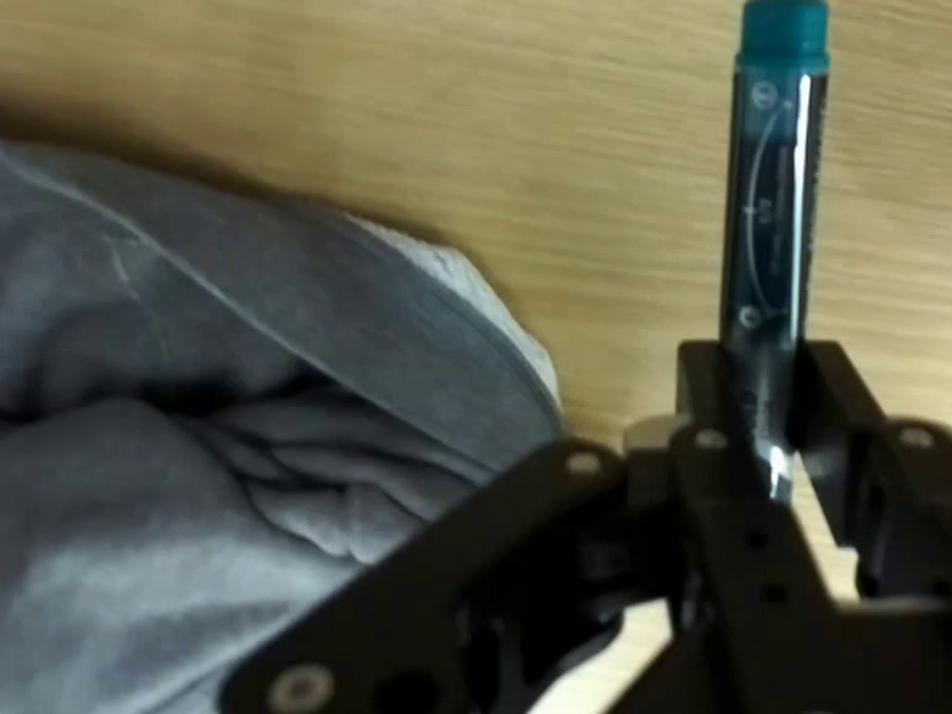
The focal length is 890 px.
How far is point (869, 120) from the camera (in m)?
0.251
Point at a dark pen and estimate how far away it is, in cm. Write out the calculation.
Location: (774, 190)
Edges: (725, 243), (812, 250)
Size in the image = sqrt((812 - 725)^2 + (250 - 243)^2) = 87 px
Real size ≈ 1.5 cm
Distance from the camera = focal length * real size / size in the image = 890 * 1.5 / 87 = 15.3 cm
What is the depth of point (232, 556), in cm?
24.2
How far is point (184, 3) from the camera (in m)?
0.229
